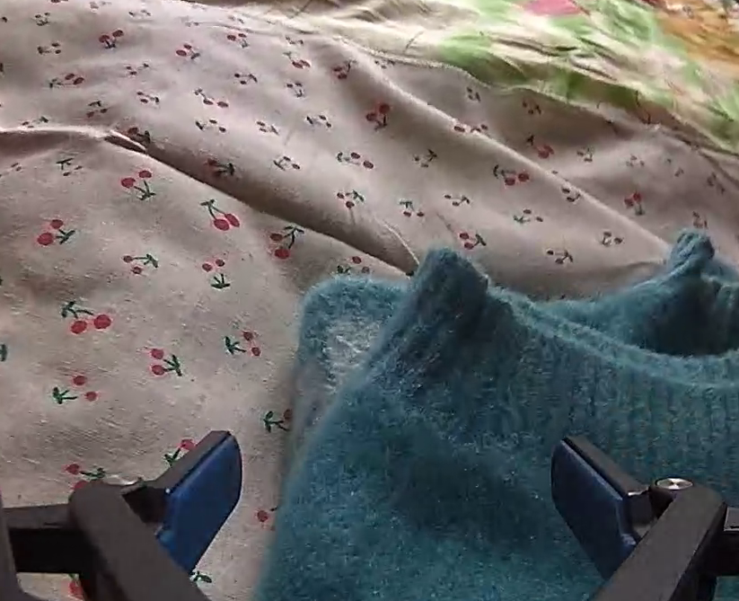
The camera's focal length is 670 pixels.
closer to viewer the surface at (506, 442) vs the surface at (641, 211) ... The surface at (506, 442)
the surface at (608, 234) depth estimate ... 12 inches
measured depth of the surface at (504, 111) ... 16 inches
